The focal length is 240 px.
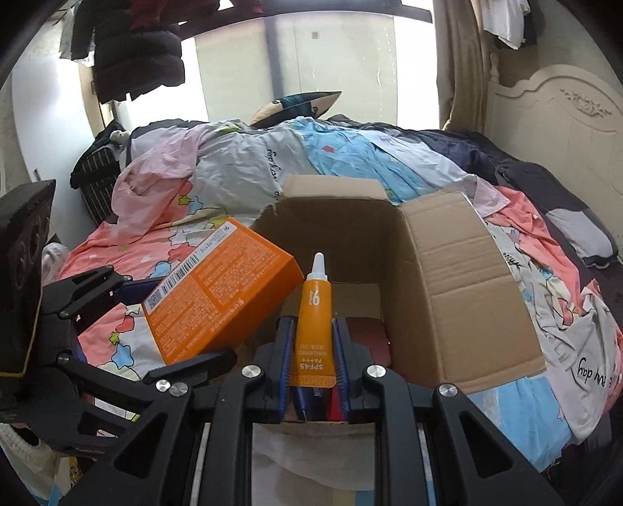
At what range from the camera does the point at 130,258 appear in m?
0.51

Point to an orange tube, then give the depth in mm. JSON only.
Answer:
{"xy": [315, 327], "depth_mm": 115}

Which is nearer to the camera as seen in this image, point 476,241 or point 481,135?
point 476,241

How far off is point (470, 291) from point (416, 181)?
0.52m

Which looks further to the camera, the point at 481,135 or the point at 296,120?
the point at 481,135

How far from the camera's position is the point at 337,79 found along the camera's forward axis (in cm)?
105.1

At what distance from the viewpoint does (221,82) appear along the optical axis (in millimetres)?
1008

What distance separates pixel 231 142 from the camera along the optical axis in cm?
60.2

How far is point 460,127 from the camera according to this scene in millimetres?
1080

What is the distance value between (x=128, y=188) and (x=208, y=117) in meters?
0.90

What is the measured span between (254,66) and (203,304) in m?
1.45

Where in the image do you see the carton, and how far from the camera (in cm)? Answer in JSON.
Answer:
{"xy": [218, 288], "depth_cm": 13.1}

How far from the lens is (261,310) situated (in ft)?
0.42

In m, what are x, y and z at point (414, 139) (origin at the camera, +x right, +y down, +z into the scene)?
(0.358, -0.443, 0.697)

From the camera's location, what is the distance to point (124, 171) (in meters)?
0.53

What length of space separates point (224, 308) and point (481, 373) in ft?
0.54

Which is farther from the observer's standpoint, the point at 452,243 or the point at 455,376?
the point at 452,243

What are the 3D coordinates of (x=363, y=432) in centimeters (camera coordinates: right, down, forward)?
(5.7, 18.8, 21.8)

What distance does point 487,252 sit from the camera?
16.9 centimetres
